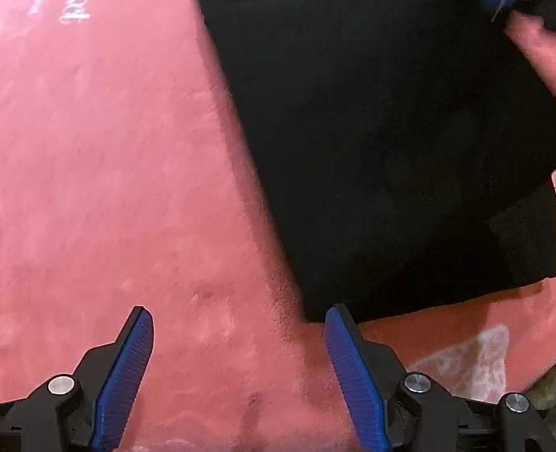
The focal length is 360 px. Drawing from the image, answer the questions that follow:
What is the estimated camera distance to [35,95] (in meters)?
0.21

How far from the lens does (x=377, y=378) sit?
0.263ft

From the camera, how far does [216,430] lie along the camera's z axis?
0.529 feet

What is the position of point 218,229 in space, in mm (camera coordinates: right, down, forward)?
(-32, 2, 193)

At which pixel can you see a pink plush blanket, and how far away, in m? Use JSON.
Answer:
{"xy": [52, 158], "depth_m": 0.196}

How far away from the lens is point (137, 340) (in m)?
0.10

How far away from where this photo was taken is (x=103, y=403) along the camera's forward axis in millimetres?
66

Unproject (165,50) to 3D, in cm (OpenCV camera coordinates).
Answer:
(-8.0, -13.0, 23.0)

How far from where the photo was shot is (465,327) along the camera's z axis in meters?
0.20

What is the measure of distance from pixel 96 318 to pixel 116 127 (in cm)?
11.9

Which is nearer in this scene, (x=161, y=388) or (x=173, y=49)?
(x=161, y=388)

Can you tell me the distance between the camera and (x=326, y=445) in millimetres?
167

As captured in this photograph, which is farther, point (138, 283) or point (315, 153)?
point (315, 153)

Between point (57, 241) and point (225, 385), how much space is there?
127 millimetres

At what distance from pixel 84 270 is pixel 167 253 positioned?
1.95 inches

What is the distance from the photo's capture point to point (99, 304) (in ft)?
0.57

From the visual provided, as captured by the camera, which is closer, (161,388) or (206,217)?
(161,388)

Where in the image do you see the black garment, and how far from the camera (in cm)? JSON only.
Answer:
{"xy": [378, 136], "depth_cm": 21.3}

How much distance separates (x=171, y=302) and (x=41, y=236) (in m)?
0.09
